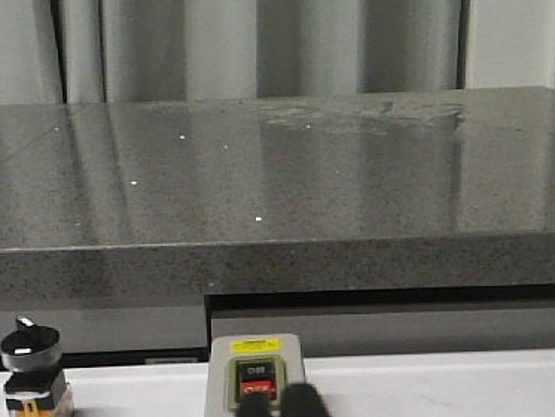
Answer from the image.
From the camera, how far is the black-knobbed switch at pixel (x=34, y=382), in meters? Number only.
0.44

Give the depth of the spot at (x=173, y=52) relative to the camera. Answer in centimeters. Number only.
113

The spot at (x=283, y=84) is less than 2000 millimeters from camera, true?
yes

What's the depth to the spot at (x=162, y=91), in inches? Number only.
45

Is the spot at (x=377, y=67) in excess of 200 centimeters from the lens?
no

